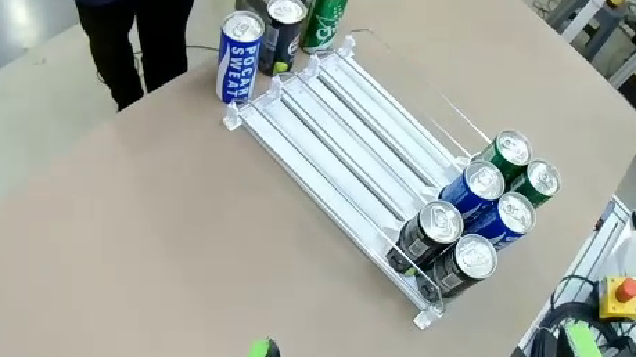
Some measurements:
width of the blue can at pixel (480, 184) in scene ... 6.5 centimeters
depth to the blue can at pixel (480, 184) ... 56.4 centimeters
